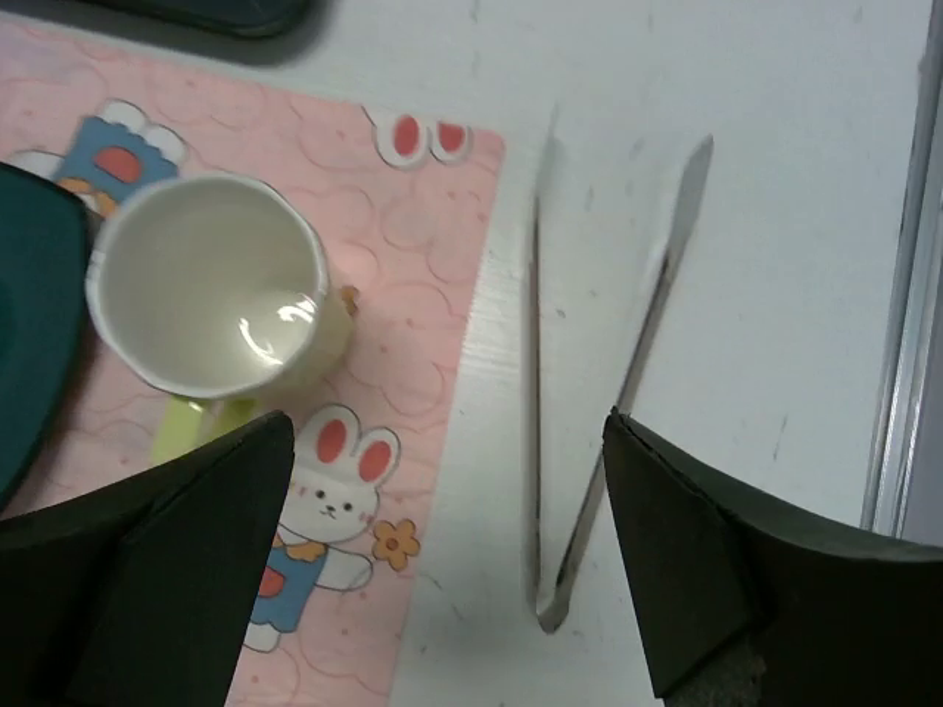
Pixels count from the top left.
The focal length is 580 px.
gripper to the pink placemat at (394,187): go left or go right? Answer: Looks like left.
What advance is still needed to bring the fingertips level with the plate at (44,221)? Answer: I'd say 17.4 cm.
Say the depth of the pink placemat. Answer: Around 34.5 cm.
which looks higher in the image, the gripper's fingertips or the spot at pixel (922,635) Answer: The gripper's fingertips are higher in the image.
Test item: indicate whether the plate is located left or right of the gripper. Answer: For the plate, it's left.
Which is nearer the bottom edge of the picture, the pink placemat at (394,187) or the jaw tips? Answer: The jaw tips are nearer the bottom of the picture than the pink placemat at (394,187).
